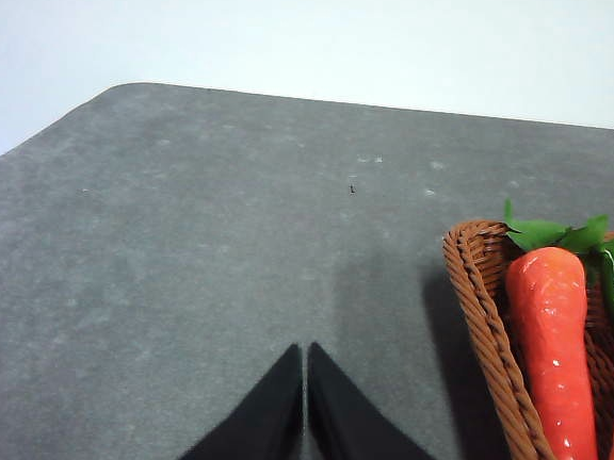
camera-nearest of the point at (10, 431) and the point at (490, 231): the point at (10, 431)
which farther the point at (499, 96) or the point at (494, 276): the point at (499, 96)
the point at (100, 154) range from camera: 50 cm
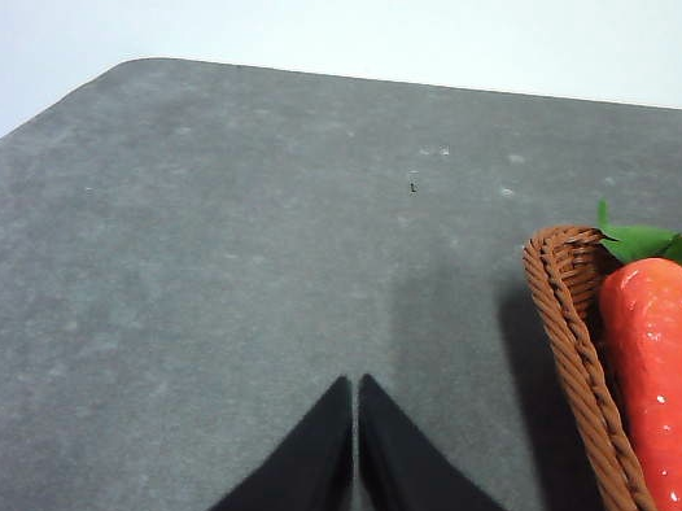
camera-nearest of the point at (490, 144) and the point at (311, 445): the point at (311, 445)
which farther the point at (174, 314) or the point at (149, 145): the point at (149, 145)
the point at (317, 94) range from camera: 68 cm
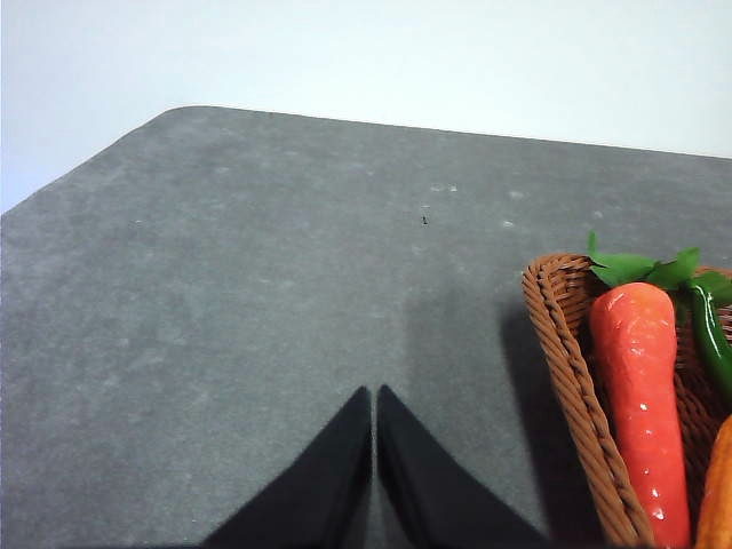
camera-nearest of the point at (135, 117) and the point at (516, 404): the point at (516, 404)
which farther the point at (416, 437) or the point at (30, 279): the point at (30, 279)
the point at (332, 383) range from camera: 30 cm
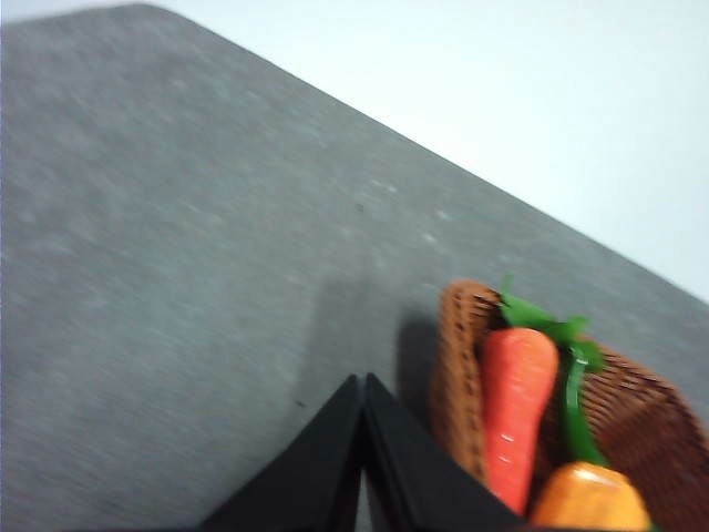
camera-nearest of the point at (193, 153) and the point at (438, 62): the point at (193, 153)
which farther the point at (126, 205) or the point at (235, 151): the point at (235, 151)
the point at (312, 93) range from camera: 69 cm
